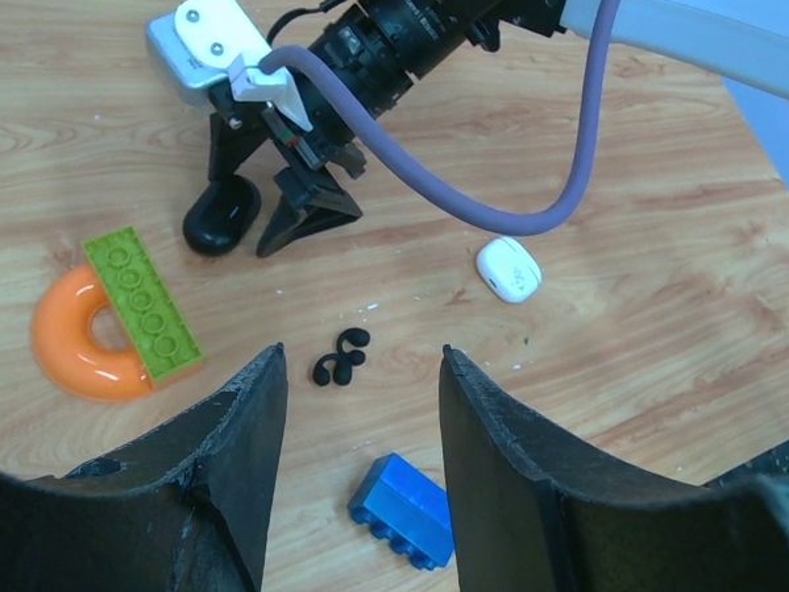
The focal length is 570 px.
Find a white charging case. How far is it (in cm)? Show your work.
Position in the image: (511, 273)
Endpoints: (488, 245), (531, 295)
Span in the image = √((531 - 488)² + (295 - 245)²) = 66 px
Real span ≈ 5.3 cm
Distance from the camera = focal length × real span / span in the image = 570 × 5.3 / 66 = 45.8 cm
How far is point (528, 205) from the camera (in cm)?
52.3
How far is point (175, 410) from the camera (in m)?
0.353
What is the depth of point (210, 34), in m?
0.251
